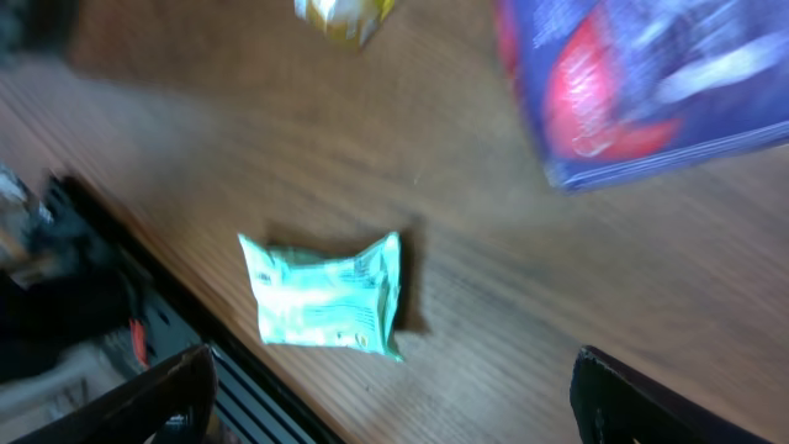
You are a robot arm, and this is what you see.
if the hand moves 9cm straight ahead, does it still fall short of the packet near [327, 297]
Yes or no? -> yes
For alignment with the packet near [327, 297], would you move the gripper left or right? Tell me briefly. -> Left!
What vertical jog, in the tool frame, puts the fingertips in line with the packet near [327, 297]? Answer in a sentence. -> Move the gripper 8.8cm down.
